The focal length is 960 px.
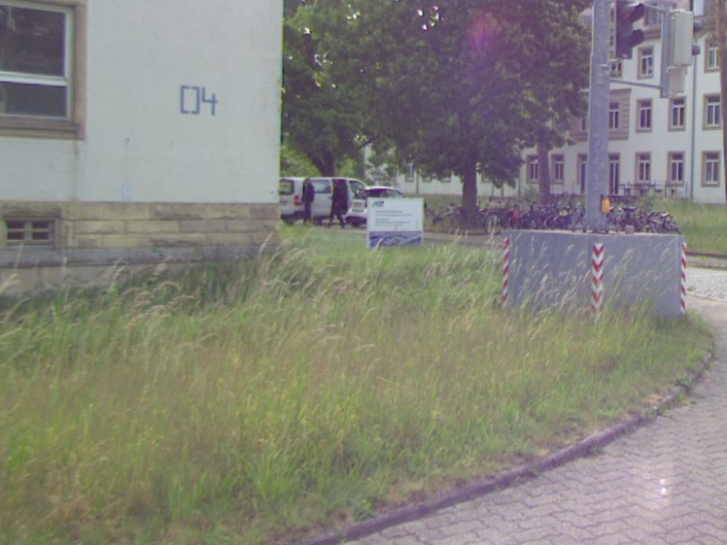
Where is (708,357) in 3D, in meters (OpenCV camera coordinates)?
(3.00, 0.72, 8.10)

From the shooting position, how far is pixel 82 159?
16.5 m

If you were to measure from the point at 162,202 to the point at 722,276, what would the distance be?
10.1 metres

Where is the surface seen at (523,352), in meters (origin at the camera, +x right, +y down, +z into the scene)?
(1.10, 0.52, 6.56)

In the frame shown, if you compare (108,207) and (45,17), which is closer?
(108,207)

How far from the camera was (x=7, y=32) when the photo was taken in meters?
18.7

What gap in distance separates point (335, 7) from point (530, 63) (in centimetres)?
677

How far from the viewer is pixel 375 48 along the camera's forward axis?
2835cm

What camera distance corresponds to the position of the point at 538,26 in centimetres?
2924

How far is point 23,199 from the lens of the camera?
1614 cm

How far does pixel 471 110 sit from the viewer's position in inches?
1251

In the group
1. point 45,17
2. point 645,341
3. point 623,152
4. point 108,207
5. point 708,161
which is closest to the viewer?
point 645,341

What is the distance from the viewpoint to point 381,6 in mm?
28840

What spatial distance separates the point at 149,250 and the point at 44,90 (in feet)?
14.0

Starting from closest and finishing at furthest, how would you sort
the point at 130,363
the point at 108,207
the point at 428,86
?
the point at 130,363, the point at 108,207, the point at 428,86

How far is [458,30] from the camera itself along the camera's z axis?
28709 mm

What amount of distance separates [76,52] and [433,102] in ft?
47.0

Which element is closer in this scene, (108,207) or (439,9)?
(108,207)

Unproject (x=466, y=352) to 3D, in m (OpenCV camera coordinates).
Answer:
(0.75, 0.55, 6.96)

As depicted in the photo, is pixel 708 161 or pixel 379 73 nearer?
pixel 379 73

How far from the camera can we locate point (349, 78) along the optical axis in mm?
30007

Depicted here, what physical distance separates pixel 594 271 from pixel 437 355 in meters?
2.46

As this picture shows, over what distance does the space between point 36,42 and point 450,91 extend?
14274 millimetres
